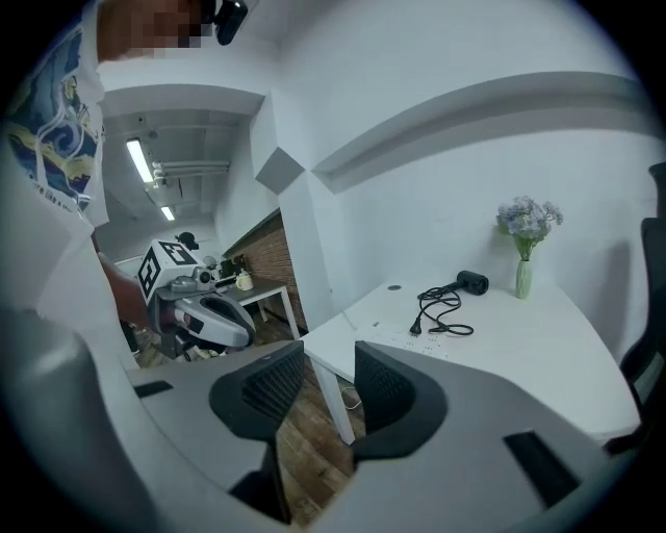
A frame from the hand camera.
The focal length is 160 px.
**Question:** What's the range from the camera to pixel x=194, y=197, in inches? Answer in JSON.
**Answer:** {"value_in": 126.7}

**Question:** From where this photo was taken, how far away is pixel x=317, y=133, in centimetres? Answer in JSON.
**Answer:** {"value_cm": 76.0}

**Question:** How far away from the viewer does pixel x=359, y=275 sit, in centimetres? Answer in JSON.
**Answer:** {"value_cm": 101.6}

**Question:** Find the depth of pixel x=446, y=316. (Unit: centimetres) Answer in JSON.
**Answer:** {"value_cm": 41.2}

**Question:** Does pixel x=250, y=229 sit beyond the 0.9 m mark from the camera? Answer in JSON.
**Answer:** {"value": true}

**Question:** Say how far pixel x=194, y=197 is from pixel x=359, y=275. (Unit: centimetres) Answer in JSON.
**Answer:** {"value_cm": 489.3}

